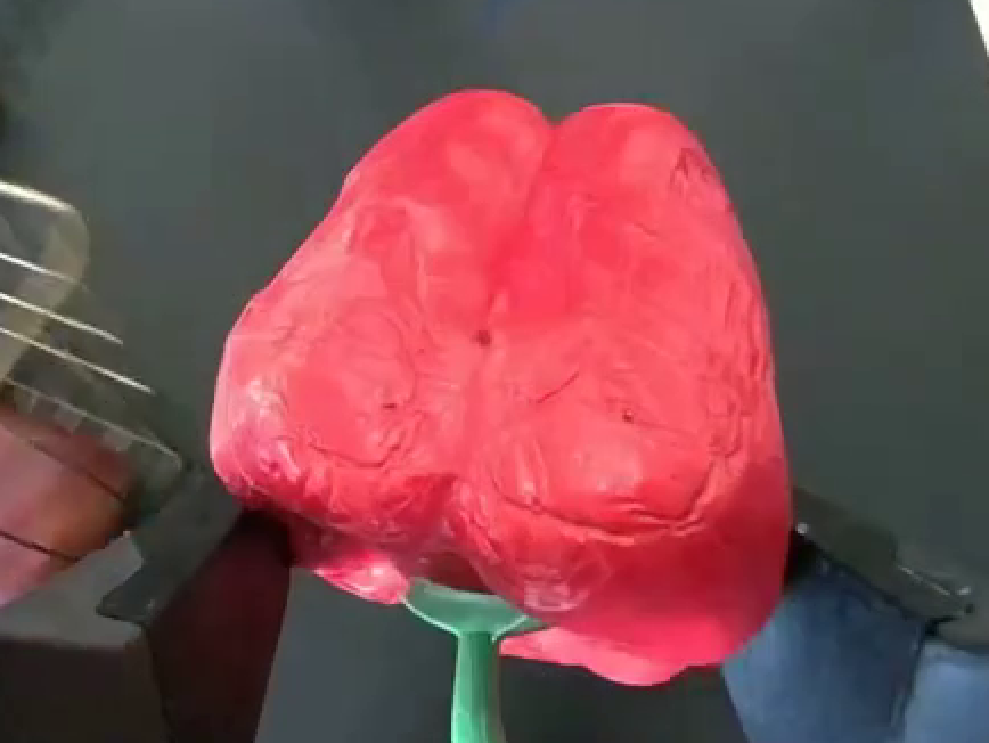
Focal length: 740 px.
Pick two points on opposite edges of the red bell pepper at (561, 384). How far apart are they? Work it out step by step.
Real size ≈ 6.1 cm
Endpoints: (227, 343), (779, 412)
Size in the image = √((779 - 227)² + (412 - 343)²) = 556 px
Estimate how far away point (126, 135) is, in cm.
41.0
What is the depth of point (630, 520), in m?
0.066
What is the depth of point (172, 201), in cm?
37.5
